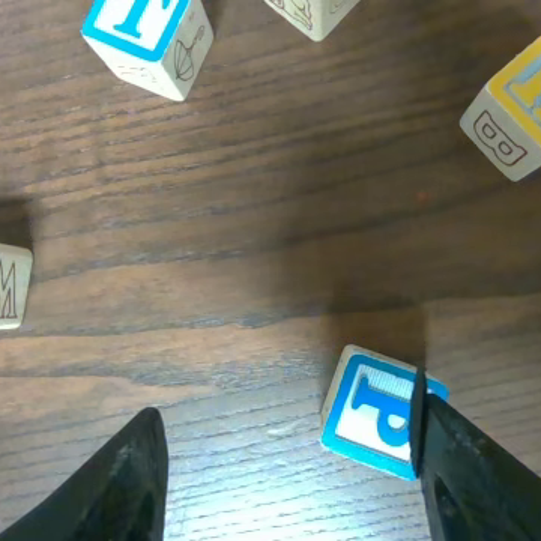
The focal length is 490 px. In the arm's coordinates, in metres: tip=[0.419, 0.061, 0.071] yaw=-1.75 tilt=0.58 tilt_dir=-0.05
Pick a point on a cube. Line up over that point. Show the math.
Cube: pixel (365, 414)
Going straight down, the gripper lands at: (297, 398)
Error right in the picture ≈ 0.020 m
Error up in the picture ≈ 0.000 m
Picture right, in the arm's axes = (cos(yaw), sin(yaw)) = (cos(-1.75), sin(-1.75)) = (-0.178, -0.984)
Picture up, in the arm's axes = (-sin(yaw), cos(yaw)) = (0.984, -0.178)
Move = error right × picture right + error up × picture up = 0.020 × (-0.178, -0.984) + 0.000 × (0.984, -0.178) = (-0.004, -0.020) m
Target = tip + move = (0.419, 0.061) + (-0.004, -0.020) = (0.415, 0.041) m
Length of the move = √((-0.004)² + (-0.020)²) = 0.02040 m
Already lined up (within 0.02 m)? 0.02040 ≥ 0.02, so no
